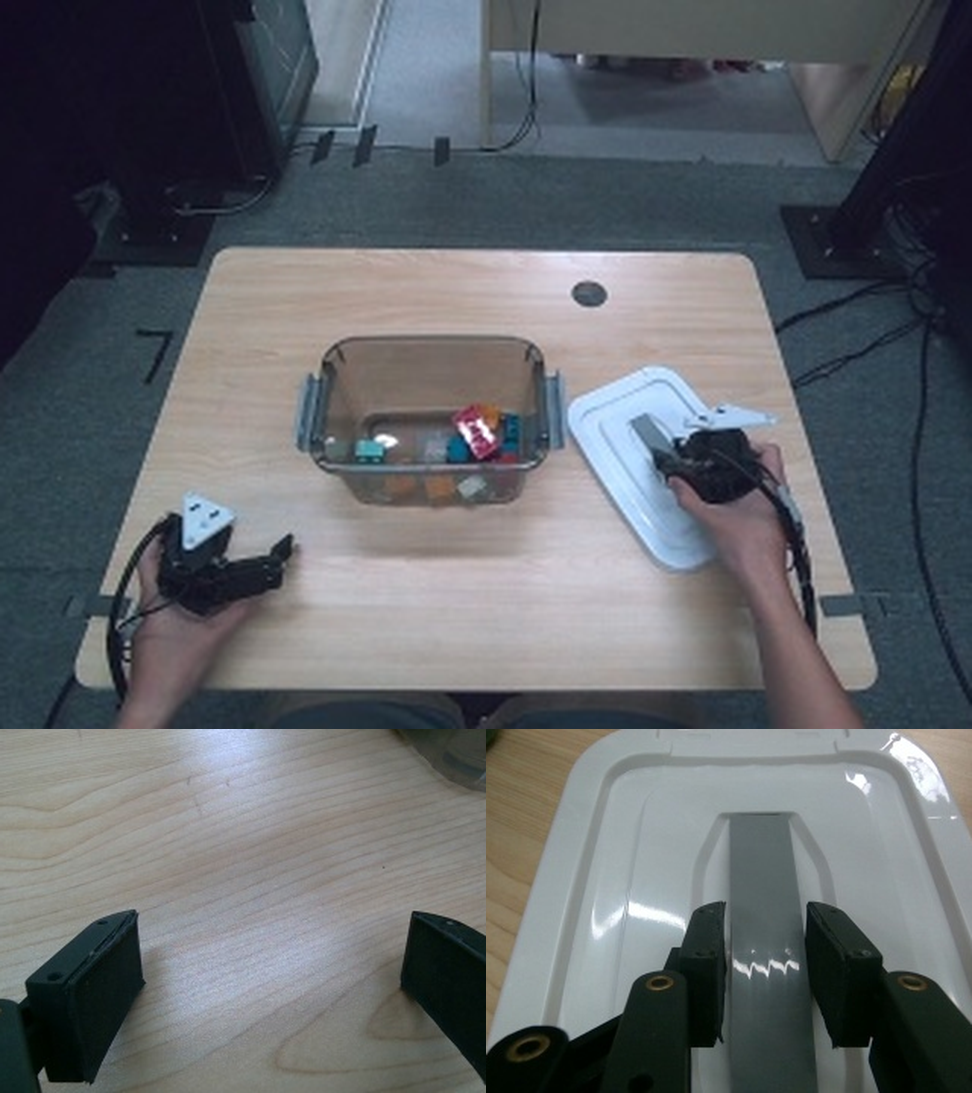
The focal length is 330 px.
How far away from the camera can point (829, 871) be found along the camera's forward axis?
137mm

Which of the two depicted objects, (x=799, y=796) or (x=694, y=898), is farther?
(x=799, y=796)

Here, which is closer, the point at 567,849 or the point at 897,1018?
the point at 897,1018

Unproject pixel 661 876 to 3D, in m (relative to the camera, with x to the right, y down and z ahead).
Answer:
(-0.028, -0.014, 0.137)

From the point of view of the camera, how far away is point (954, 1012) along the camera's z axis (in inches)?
2.32

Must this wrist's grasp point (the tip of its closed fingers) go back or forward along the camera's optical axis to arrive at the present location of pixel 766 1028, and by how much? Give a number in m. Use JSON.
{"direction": "back", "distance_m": 0.025}

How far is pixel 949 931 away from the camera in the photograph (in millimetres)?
123

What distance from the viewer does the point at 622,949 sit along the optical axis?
4.88 inches

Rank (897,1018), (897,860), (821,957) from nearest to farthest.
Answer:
(897,1018)
(821,957)
(897,860)

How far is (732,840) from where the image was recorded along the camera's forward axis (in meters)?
0.12

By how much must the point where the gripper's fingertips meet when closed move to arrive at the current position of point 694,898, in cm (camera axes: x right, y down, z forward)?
(-2.4, -1.1, 0.7)

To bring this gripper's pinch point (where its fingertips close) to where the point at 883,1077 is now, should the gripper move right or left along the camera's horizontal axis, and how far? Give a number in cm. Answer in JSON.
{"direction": "right", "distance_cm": 2.0}

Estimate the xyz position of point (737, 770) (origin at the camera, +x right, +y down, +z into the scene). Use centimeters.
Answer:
(0.4, -6.9, 16.1)

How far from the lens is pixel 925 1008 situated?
60 millimetres

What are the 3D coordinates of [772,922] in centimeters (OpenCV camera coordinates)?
(1.3, 0.3, 10.1)

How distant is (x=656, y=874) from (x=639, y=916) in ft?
0.06

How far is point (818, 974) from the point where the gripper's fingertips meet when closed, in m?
0.03

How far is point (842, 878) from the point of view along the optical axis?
5.31 inches

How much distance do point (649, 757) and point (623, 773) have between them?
16mm

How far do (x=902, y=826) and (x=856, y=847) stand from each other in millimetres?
26

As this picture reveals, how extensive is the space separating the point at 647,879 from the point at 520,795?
0.08 meters

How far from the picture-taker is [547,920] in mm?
130

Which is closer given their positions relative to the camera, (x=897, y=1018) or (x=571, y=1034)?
(x=897, y=1018)

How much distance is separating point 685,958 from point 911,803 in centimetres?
13.7

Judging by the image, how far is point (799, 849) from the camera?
14.1cm

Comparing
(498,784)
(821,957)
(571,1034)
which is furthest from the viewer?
(498,784)
